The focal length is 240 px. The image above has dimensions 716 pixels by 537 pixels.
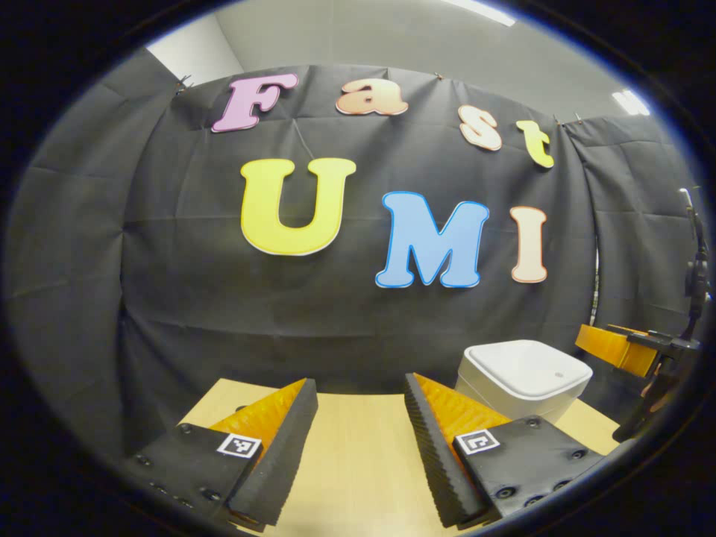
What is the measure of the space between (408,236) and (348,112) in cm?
46.3

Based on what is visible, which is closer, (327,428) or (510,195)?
(327,428)

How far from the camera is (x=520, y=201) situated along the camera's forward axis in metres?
0.62

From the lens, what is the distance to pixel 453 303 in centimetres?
64.5

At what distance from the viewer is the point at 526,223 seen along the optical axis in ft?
2.06

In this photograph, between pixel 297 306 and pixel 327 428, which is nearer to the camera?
pixel 327 428

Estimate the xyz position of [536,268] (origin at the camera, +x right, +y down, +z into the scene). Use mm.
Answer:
(598, -7, 637)

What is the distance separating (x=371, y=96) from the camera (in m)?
0.58

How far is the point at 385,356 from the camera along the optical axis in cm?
65.1

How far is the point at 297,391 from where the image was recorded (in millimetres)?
111

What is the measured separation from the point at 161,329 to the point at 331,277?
0.57 metres

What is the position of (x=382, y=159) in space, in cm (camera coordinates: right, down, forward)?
(7.0, -34.6, 59.9)

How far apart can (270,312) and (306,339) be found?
0.433 feet

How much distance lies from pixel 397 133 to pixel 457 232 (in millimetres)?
375

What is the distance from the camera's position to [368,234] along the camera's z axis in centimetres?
62.1

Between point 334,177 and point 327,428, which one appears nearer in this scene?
point 327,428

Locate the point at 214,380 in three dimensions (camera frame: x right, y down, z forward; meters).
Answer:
(-0.448, 0.391, 0.568)

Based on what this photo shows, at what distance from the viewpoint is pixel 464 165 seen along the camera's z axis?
620 mm

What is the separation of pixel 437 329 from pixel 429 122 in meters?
0.73

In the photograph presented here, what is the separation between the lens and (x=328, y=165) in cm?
58.7

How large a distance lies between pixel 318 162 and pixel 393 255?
34.9 centimetres
